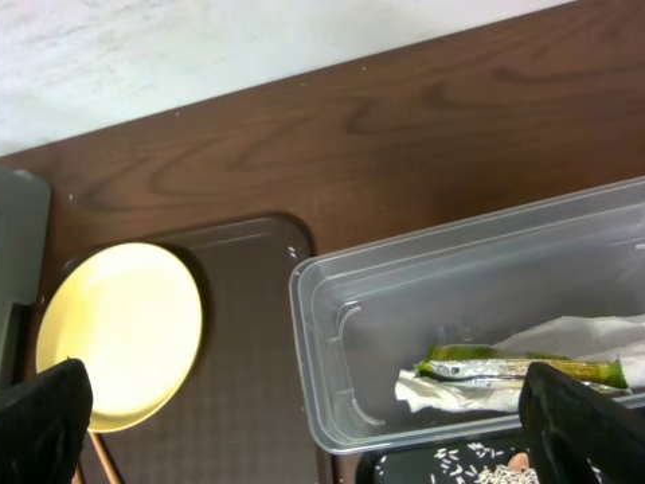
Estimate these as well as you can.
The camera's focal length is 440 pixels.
[request] How far is the dark brown serving tray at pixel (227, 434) from the end effector fingertips? A rough figure will do.
[reply] 33 centimeters
